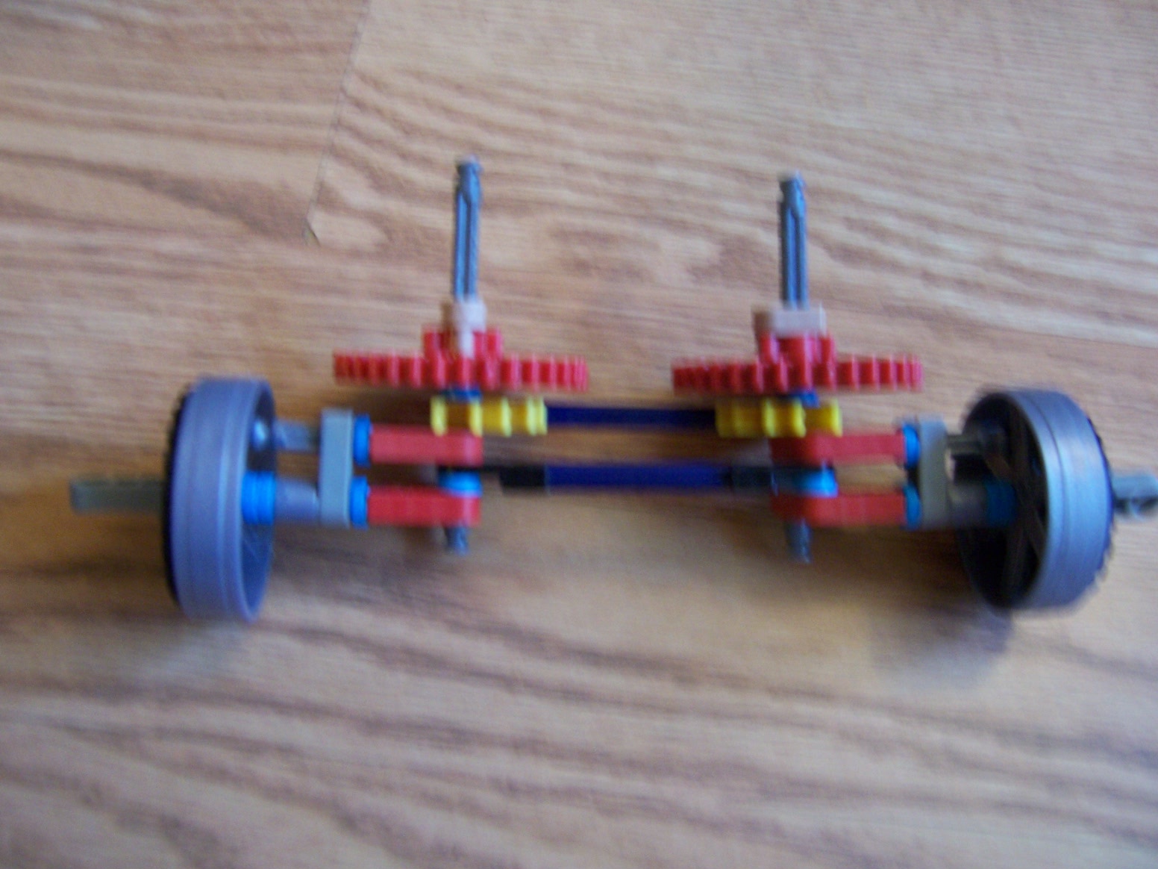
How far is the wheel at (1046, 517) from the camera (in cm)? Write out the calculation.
Edge pixels: (1034, 389), (1034, 608)
Real size ≈ 5.1 cm
Size in the image = 608 - 389 = 219 px
Focal length ≈ 1100 px
Distance from the camera = focal length * real size / size in the image = 1100 * 5.1 / 219 = 25.6 cm
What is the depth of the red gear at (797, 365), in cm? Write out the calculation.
Edge pixels: (673, 365), (921, 364)
Real size ≈ 5.6 cm
Size in the image = sqrt((921 - 673)^2 + (365 - 364)^2) = 248 px
Distance from the camera = focal length * real size / size in the image = 1100 * 5.6 / 248 = 24.8 cm
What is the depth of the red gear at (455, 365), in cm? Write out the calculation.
Edge pixels: (334, 358), (583, 360)
Real size ≈ 5.5 cm
Size in the image = sqrt((583 - 334)^2 + (360 - 358)^2) = 249 px
Distance from the camera = focal length * real size / size in the image = 1100 * 5.5 / 249 = 24.3 cm
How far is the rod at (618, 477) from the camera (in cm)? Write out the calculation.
Edge pixels: (498, 475), (773, 477)
Real size ≈ 5.9 cm
Size in the image = sqrt((773 - 498)^2 + (477 - 475)^2) = 275 px
Distance from the camera = focal length * real size / size in the image = 1100 * 5.9 / 275 = 23.6 cm
